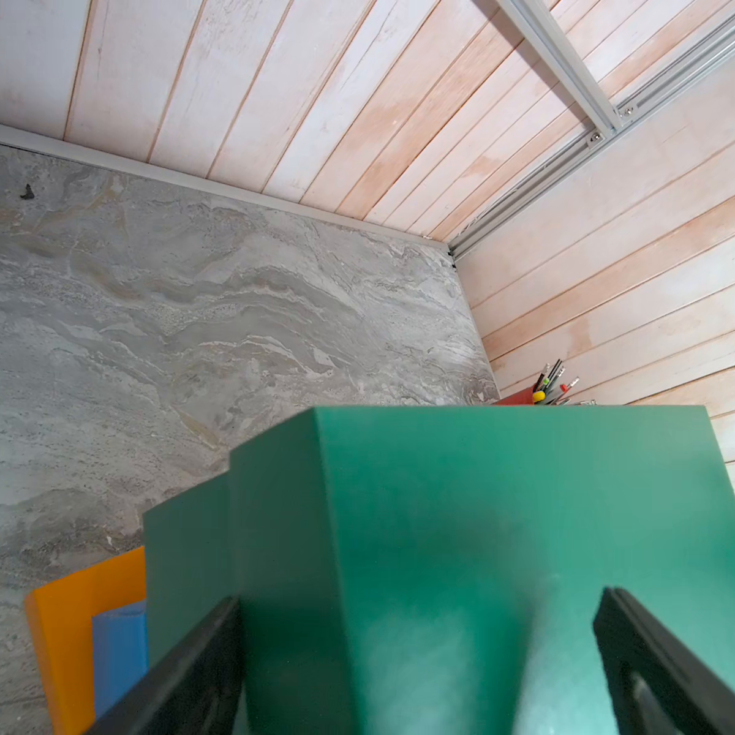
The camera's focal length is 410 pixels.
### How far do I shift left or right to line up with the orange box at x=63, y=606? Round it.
Left by 20 cm

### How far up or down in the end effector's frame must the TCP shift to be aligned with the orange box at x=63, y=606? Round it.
Down by 12 cm

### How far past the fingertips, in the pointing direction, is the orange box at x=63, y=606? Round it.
8 cm

